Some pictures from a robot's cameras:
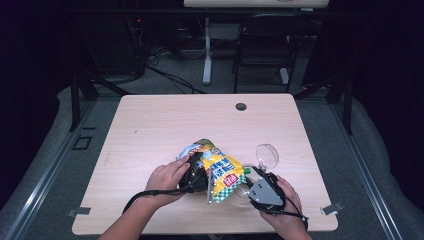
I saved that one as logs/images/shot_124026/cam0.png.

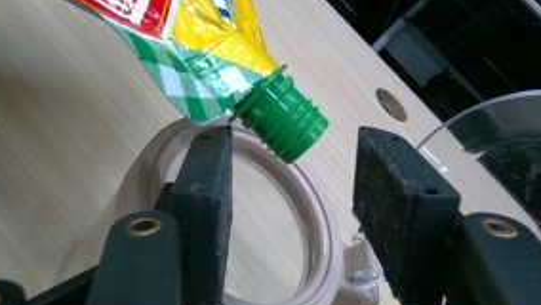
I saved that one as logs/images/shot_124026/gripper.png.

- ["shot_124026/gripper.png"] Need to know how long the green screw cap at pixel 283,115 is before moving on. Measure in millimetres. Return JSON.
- {"result_mm": 21}
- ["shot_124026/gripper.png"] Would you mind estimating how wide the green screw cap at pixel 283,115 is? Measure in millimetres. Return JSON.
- {"result_mm": 15}
